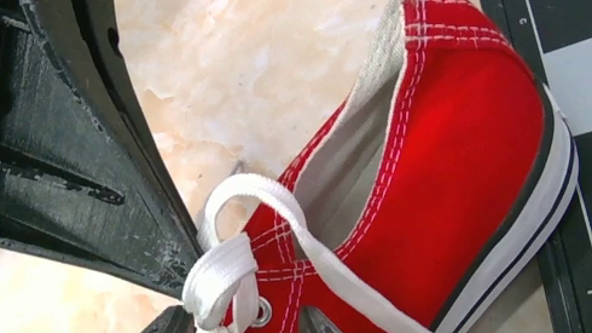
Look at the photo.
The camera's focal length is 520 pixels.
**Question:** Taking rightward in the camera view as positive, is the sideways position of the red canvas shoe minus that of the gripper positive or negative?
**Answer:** positive

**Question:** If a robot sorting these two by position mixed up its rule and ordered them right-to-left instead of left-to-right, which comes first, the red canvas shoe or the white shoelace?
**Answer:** the red canvas shoe

